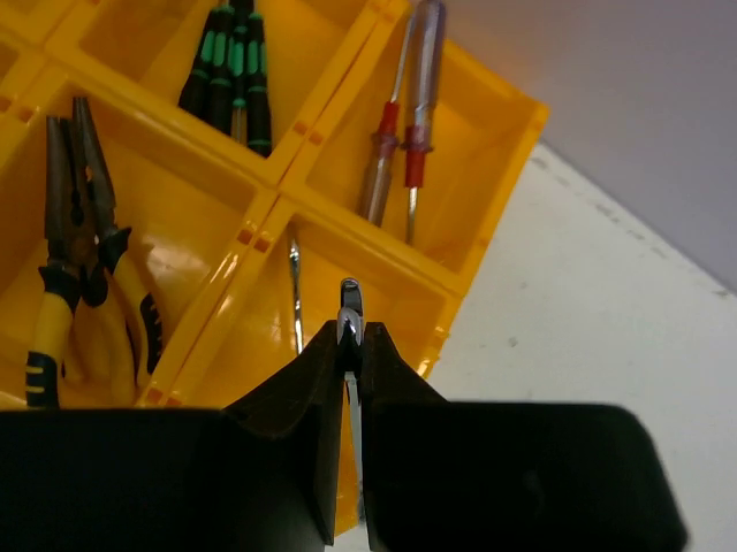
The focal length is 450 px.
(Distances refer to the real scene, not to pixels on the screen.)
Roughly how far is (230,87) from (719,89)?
0.291 meters

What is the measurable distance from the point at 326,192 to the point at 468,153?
119 millimetres

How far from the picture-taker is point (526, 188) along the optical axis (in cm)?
36.7

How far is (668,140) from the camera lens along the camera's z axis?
30.4cm

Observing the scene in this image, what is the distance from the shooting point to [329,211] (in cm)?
23.6

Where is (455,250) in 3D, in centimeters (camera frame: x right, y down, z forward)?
(5.2, -2.0, 27.7)

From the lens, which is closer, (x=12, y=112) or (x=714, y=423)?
(x=12, y=112)

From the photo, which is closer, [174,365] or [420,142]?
[174,365]

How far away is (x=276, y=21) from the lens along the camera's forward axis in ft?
1.020

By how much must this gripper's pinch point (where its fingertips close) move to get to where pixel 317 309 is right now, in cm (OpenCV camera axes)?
(-3.1, 0.2, 15.8)

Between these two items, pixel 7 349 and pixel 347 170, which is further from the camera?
pixel 347 170

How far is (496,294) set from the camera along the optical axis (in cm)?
35.2

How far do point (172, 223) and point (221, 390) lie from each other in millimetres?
111

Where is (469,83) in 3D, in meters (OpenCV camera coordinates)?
(0.070, -0.143, 0.321)

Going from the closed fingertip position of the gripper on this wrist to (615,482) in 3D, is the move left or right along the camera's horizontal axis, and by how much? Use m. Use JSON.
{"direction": "right", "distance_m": 0.022}

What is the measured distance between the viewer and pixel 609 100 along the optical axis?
29.7 cm

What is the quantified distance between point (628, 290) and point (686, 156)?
0.124 metres

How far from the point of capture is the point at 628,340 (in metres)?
0.386

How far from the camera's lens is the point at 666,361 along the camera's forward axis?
397 millimetres

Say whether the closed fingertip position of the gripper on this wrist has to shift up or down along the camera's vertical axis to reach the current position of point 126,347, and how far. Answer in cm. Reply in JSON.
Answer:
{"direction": "down", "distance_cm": 2.1}

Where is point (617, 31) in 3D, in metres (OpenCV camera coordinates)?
(0.140, -0.143, 0.253)

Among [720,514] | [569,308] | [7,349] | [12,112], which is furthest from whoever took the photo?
[720,514]

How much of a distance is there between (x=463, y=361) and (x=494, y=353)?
27mm

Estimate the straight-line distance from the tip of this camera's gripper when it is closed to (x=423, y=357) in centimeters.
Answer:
11.0

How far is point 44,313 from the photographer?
0.685 feet

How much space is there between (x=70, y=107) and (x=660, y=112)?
34.0 cm

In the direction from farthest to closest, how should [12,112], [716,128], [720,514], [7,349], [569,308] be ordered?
[720,514] → [569,308] → [716,128] → [7,349] → [12,112]
